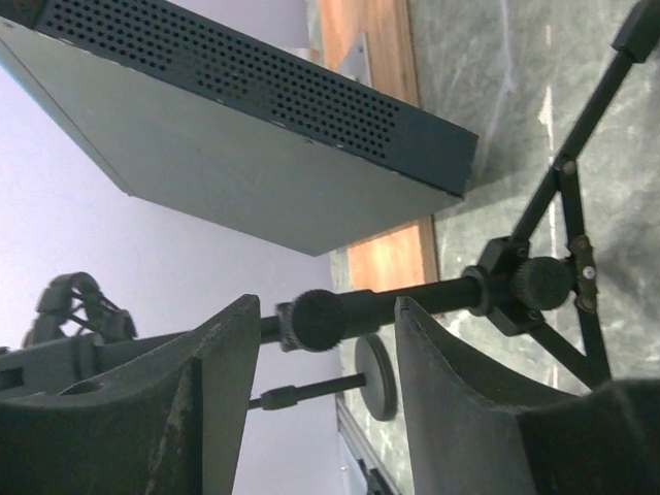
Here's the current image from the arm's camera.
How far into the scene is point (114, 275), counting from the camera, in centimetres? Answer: The camera is 70 cm from point (114, 275).
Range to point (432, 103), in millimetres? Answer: I'd estimate 349 mm.
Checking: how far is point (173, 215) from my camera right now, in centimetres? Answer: 71 cm.
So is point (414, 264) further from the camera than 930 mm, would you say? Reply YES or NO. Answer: NO
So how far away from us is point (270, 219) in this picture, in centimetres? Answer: Looks like 50 cm.
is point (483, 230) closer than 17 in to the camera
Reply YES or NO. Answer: YES
